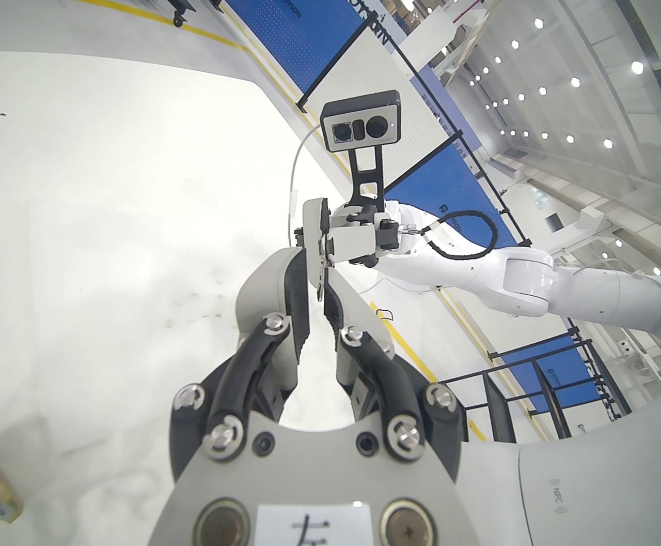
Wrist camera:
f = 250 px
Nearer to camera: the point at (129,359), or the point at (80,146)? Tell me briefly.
The point at (129,359) is the nearer one.
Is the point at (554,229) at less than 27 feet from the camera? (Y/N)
Y
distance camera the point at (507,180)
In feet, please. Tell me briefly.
The depth is 14.9 feet.
